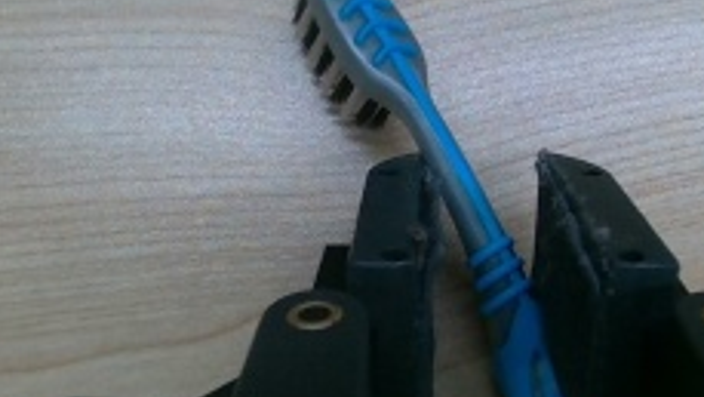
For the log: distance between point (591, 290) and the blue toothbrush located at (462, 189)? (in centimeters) 2.4
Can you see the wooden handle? no
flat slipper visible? no
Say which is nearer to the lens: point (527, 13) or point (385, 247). point (385, 247)
